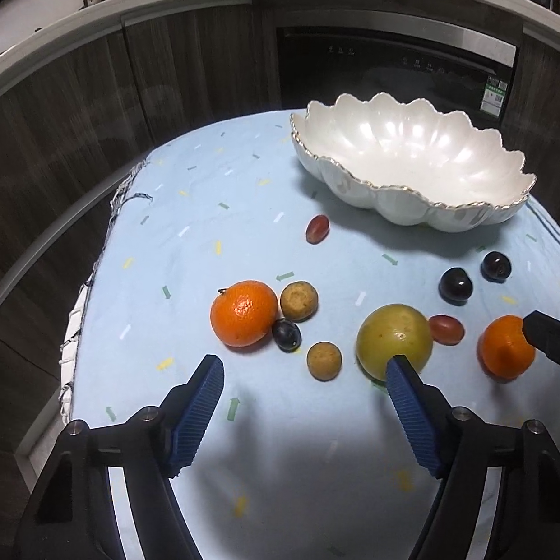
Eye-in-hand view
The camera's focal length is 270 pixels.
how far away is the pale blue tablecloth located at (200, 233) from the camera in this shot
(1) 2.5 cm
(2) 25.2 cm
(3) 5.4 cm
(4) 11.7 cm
(2) 25.2 cm
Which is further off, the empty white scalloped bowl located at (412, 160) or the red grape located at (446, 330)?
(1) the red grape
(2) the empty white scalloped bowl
(2) the empty white scalloped bowl
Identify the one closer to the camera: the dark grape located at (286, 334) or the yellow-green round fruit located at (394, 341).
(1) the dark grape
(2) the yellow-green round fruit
(2) the yellow-green round fruit
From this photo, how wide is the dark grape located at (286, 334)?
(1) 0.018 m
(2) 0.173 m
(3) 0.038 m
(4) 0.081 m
(1) 0.018 m
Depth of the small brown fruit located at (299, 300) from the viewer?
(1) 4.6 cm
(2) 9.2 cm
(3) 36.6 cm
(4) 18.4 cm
(4) 18.4 cm
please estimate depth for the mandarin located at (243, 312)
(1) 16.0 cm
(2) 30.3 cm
(1) 16.0 cm
